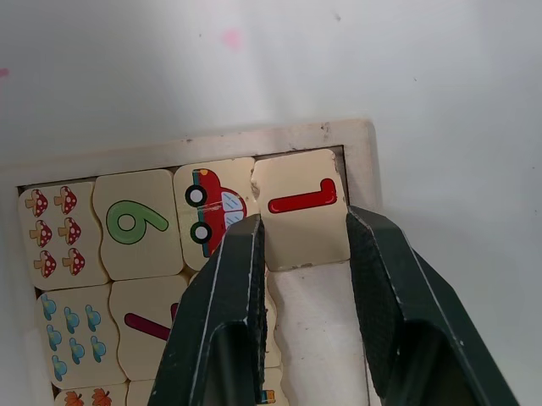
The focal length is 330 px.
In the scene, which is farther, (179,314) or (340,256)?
(340,256)

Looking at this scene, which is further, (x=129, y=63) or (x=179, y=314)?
(x=129, y=63)

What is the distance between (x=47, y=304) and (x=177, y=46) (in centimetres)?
10.2

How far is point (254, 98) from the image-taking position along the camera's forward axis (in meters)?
0.110

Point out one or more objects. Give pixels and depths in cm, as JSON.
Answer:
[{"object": "puzzle board", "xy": [361, 139], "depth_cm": 10.8}]

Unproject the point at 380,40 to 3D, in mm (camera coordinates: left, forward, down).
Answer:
(-35, 106, -52)

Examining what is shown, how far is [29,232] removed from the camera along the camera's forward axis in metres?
0.117

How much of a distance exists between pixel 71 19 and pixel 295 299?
0.122m

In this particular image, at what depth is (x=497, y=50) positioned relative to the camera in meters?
0.104

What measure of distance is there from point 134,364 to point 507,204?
138 millimetres

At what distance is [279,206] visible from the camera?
0.105 m

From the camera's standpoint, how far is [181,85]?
0.111 meters

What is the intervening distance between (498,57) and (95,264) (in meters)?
0.150

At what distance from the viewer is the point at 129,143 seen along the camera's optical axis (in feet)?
0.371

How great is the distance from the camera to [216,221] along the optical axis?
110 mm

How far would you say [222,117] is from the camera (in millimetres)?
111

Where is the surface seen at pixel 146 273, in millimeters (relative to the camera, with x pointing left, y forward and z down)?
(43, 114, 25)

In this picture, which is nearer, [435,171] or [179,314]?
[179,314]
